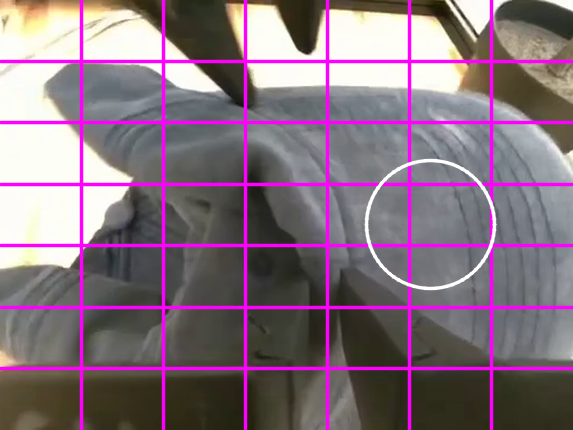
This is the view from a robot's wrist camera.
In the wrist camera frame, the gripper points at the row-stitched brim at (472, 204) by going up.
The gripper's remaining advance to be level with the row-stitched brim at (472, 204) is 2.5 cm.
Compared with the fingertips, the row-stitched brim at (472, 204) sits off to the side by 4.9 cm right.
